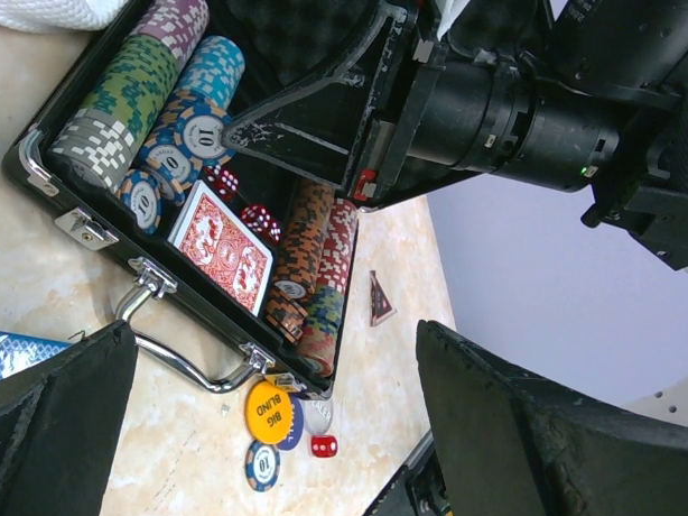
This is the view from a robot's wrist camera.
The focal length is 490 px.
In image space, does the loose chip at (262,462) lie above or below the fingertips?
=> below
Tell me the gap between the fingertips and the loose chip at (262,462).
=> approx. 25.8 centimeters
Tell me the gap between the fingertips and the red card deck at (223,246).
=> approx. 19.4 centimeters
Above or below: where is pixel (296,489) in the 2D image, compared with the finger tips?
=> below
